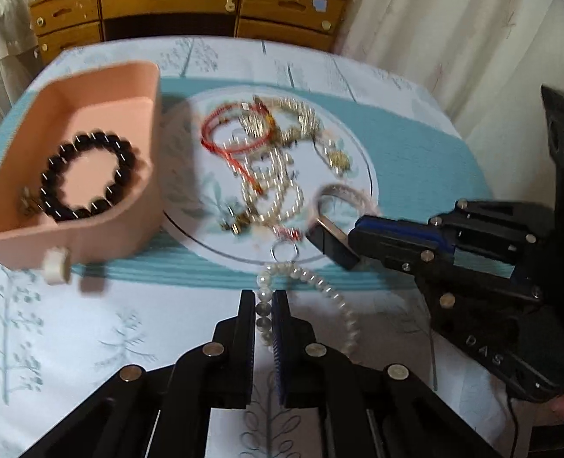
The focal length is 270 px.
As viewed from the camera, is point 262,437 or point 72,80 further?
point 72,80

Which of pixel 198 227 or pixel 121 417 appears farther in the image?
pixel 198 227

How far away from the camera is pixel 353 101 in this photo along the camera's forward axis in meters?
0.295

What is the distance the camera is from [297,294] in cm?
16.5

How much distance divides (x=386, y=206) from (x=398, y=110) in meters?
0.190

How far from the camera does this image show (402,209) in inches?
8.84

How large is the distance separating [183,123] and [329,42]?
2.709 ft

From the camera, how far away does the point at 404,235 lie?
130 millimetres

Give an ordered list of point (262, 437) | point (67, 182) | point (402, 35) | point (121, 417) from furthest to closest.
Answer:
point (402, 35) → point (67, 182) → point (262, 437) → point (121, 417)

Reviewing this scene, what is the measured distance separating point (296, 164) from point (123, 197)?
138 mm

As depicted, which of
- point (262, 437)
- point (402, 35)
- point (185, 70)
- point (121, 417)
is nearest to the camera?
point (121, 417)

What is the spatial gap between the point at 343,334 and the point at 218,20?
37.15 inches

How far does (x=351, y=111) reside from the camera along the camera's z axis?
0.281 m

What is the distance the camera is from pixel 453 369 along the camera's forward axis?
0.162 metres

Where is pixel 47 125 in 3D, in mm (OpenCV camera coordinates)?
(-219, -101, 163)

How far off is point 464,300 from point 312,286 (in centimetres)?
9.9

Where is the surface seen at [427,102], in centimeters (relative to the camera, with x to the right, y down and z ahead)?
(25.7, -21.7, 37.2)

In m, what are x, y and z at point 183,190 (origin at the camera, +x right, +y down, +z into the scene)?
(-0.071, -0.028, 0.180)

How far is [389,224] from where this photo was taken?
13.9 centimetres

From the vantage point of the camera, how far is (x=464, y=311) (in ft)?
0.278

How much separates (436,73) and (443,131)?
20.3cm

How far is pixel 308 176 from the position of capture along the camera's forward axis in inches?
8.41

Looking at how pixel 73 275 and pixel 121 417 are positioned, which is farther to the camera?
pixel 73 275
